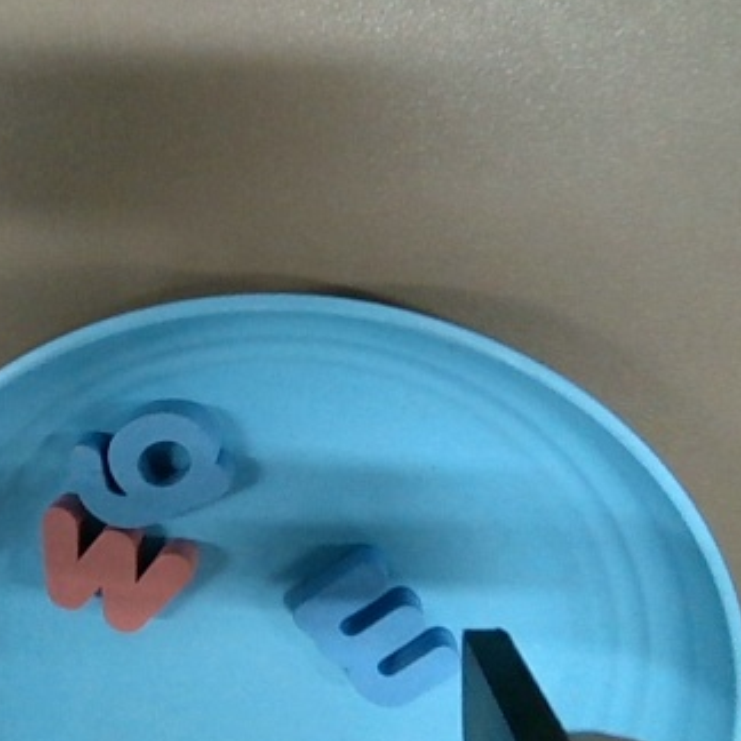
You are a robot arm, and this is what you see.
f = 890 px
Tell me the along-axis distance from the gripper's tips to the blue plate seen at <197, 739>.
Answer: 4.4 cm.
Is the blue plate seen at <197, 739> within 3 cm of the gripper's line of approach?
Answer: No.
